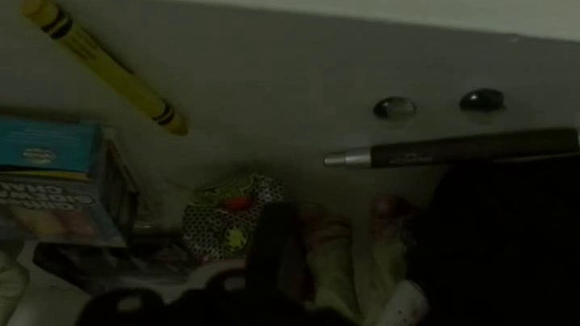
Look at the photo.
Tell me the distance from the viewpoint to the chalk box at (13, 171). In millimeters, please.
approximately 244 millimeters

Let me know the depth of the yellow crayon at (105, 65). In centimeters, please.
approximately 21.5 centimeters

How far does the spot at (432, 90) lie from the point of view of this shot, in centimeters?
approximately 22.8 centimeters

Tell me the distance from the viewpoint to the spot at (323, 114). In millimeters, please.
approximately 249 millimeters

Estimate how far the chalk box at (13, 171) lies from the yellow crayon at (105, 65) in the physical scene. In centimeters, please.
approximately 6.4 centimeters

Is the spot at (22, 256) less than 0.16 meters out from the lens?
no

